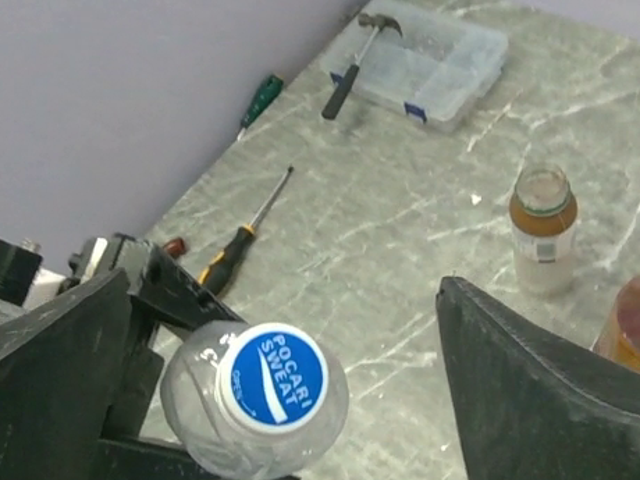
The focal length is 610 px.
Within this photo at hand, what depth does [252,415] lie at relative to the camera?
0.516ft

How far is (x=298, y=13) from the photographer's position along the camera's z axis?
2.701 ft

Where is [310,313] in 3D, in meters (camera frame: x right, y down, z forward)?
(-0.010, 0.079, 0.662)

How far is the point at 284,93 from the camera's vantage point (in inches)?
32.70

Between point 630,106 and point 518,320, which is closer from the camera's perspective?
point 518,320

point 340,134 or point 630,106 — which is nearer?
point 630,106

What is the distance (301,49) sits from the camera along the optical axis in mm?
864

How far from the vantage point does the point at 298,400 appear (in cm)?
16.0

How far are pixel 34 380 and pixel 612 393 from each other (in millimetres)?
86

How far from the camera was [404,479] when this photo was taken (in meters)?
0.56

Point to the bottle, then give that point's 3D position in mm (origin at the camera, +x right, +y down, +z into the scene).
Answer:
(203, 413), at (-33, 48, 171)

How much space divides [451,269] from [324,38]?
0.44 meters

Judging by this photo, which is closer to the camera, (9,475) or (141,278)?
(9,475)

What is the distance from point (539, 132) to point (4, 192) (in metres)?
0.60

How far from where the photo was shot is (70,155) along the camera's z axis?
0.68 meters

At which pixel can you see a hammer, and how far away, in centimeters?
(341, 92), 72.5 centimeters

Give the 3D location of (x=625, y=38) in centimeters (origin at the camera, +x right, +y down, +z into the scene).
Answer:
(35.8, -23.6, 70.1)

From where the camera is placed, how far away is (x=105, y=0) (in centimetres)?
62.2

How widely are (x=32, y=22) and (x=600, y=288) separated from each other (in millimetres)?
610
